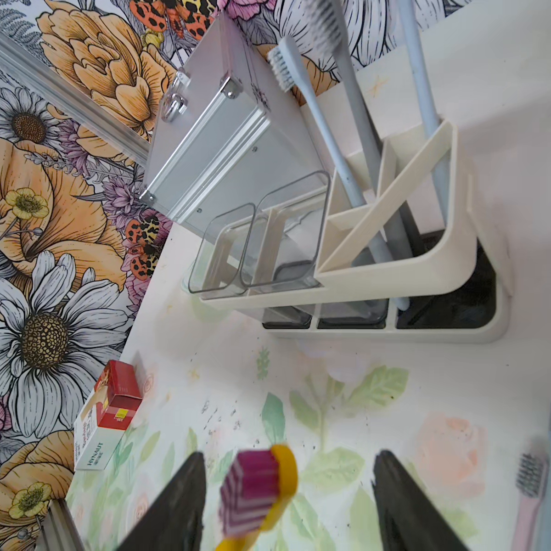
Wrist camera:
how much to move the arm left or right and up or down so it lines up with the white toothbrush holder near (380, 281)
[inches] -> right 1.8 inches, then up 0.7 inches
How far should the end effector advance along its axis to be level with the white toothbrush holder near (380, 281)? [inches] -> 3.3 inches
